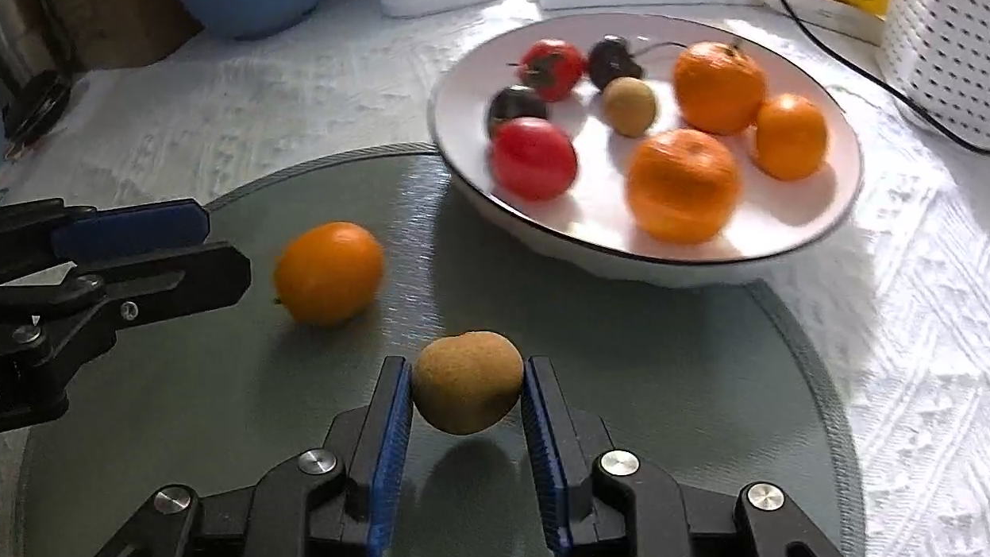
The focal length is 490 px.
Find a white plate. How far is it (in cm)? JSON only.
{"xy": [647, 266], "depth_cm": 12.2}
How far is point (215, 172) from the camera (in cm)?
24.2
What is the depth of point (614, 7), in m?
0.307
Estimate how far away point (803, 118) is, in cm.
14.8
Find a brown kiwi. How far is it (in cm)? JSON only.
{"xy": [468, 393], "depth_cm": 10.8}
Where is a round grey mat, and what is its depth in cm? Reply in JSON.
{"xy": [671, 357], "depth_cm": 13.5}
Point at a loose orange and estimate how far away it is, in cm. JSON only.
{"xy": [329, 272], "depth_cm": 14.6}
